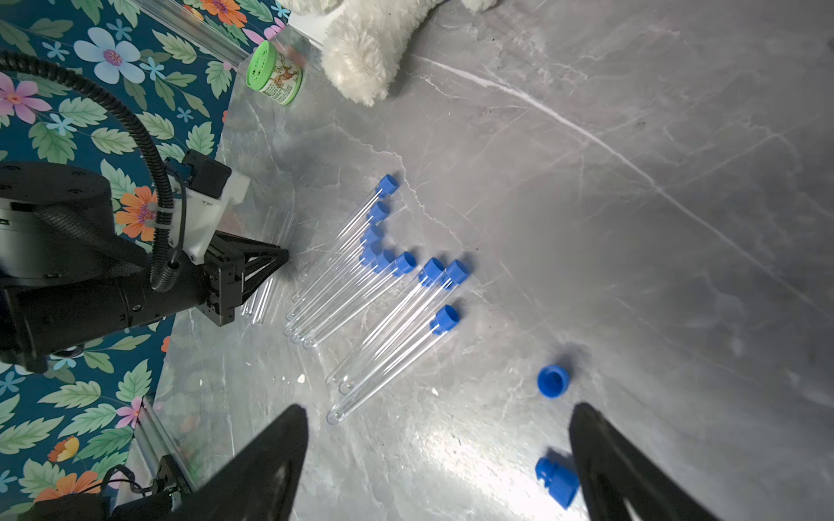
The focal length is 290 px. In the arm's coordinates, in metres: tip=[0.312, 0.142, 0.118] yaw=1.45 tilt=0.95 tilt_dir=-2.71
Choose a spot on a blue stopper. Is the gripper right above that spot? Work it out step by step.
Blue stopper: pixel (445, 318)
Spot straight below the gripper: (535, 389)
Gap right in the picture ≈ -0.053 m
Gap up in the picture ≈ 0.042 m
Picture right, in the arm's axes = (cos(yaw), sin(yaw)) = (cos(1.45), sin(1.45)) = (0.121, 0.993)
Picture up, in the arm's axes = (-sin(yaw), cos(yaw)) = (-0.993, 0.121)
Move = gap right × picture right + gap up × picture up = -0.053 × (0.121, 0.993) + 0.042 × (-0.993, 0.121) = (-0.048, -0.048) m
New position = tip + move = (0.312, 0.142) + (-0.048, -0.048) = (0.264, 0.094) m
Distance to move = √((-0.048)² + (-0.048)²) = 0.068 m
Lined up (within 0.02 m)? 0.068 ≥ 0.02, so no
